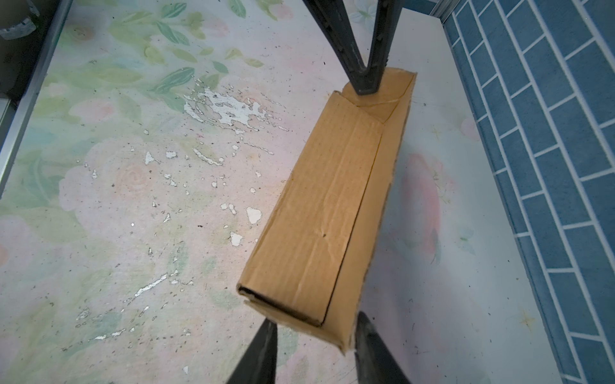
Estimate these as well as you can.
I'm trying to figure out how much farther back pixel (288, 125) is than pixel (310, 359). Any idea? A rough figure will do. 85 millimetres
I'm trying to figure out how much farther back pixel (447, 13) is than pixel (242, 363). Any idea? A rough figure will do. 506 millimetres
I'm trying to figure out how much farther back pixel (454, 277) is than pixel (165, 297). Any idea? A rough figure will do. 106 millimetres
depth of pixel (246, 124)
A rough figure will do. 317 millimetres
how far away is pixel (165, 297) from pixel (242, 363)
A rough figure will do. 216 millimetres
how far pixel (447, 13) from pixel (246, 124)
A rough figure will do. 635 millimetres
